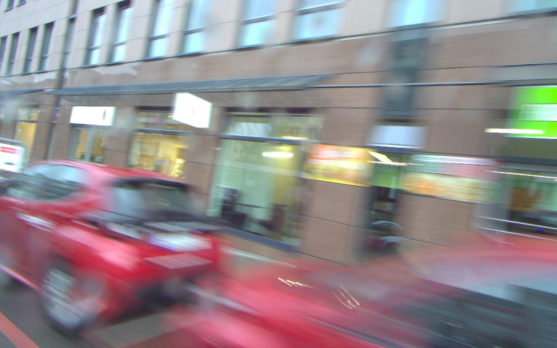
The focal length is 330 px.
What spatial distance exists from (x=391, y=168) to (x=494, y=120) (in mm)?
8339

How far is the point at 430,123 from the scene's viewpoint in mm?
5182

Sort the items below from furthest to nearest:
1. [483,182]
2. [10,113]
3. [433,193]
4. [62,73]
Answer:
1. [10,113]
2. [62,73]
3. [433,193]
4. [483,182]

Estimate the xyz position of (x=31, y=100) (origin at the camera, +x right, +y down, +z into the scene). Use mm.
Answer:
(-9968, -2838, 13615)

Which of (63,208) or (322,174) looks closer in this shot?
(63,208)

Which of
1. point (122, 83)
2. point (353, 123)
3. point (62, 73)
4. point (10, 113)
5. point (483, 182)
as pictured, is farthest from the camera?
point (10, 113)

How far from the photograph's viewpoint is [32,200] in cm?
365

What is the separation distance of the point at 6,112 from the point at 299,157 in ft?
46.5

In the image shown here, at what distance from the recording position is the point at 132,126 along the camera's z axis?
984cm

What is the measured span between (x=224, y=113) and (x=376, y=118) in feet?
11.8

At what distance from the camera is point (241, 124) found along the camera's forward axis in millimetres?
8988

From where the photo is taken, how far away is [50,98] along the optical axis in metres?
12.9

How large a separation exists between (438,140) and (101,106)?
1004 cm

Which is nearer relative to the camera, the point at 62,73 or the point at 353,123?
the point at 353,123

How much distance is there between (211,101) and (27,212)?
16.7 feet

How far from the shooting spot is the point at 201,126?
7.93m

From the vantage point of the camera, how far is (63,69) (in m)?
12.9

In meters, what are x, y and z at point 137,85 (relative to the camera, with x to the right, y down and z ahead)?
(-3.98, -2.40, 9.51)

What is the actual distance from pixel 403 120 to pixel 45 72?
1424 centimetres

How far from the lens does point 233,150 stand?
8.85 m

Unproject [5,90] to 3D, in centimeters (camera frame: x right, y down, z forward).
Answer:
(-1262, -371, 1564)

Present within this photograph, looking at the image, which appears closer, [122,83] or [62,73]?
[122,83]

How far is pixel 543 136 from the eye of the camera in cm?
391
